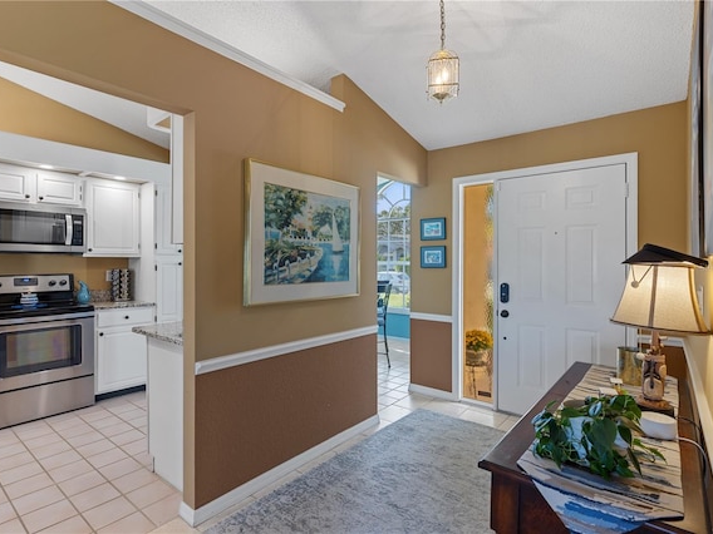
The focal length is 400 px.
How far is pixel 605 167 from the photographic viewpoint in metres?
3.11

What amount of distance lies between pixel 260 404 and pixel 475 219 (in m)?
2.65

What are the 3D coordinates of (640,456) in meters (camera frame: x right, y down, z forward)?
(0.81, 0.54, 1.16)

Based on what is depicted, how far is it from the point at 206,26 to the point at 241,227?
139 centimetres

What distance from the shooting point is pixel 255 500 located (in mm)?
2272

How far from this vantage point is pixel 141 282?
170 inches

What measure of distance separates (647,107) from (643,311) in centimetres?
213

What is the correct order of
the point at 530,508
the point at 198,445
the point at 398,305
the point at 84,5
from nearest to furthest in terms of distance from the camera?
the point at 530,508, the point at 84,5, the point at 198,445, the point at 398,305

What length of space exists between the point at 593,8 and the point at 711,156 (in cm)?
173

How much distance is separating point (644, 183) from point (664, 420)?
7.47 ft

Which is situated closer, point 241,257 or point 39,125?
point 241,257

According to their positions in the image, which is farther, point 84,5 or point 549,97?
point 549,97

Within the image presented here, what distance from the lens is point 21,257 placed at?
12.0 ft

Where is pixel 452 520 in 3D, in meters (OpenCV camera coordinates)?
(0.51, 1.35, 2.13)

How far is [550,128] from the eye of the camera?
3.35 m

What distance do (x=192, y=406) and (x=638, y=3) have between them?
3.22m

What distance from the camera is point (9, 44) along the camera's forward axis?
146cm

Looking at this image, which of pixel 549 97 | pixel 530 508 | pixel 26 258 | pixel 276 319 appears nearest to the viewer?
pixel 530 508

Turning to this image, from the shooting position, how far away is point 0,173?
10.9 ft

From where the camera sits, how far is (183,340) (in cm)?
213

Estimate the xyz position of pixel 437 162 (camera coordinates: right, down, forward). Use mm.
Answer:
(806, -1049, 3992)

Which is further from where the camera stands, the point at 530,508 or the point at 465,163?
the point at 465,163

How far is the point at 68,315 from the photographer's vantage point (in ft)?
11.6
